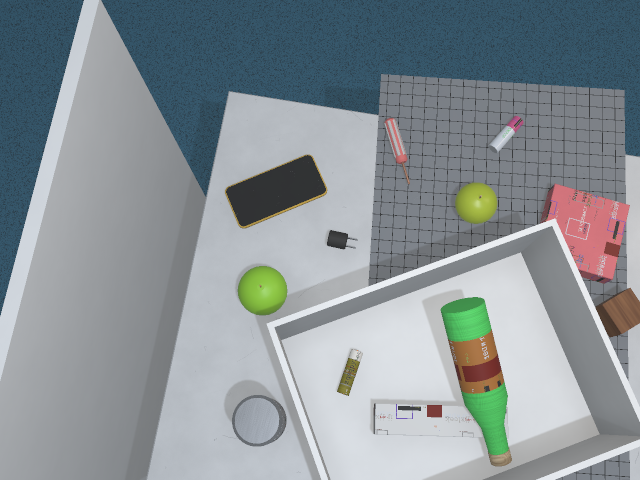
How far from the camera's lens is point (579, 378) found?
3.692 ft

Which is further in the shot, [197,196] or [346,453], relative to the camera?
[197,196]

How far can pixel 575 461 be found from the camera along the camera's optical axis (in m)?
0.975

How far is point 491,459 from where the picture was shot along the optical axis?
107.9 centimetres

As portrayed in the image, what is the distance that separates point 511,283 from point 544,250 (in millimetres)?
108

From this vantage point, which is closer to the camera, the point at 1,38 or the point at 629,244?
the point at 629,244

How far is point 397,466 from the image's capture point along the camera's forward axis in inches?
43.93

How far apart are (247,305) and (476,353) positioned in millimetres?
328

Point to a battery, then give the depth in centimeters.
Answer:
[506, 134], 121.1 centimeters

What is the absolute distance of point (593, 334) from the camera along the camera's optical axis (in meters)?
1.014

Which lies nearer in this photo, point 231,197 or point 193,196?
point 231,197

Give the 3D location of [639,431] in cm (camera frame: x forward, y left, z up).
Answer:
(97.7, -39.9, -23.9)

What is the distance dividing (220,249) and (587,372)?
0.559 m

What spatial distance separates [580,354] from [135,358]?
864 mm

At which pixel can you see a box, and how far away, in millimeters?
(588, 229), 1157 millimeters

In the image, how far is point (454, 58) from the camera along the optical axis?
208.3 centimetres

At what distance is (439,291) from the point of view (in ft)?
3.845

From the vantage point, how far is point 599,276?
3.759 ft

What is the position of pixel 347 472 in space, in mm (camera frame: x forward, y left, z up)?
(1114, -39, -331)
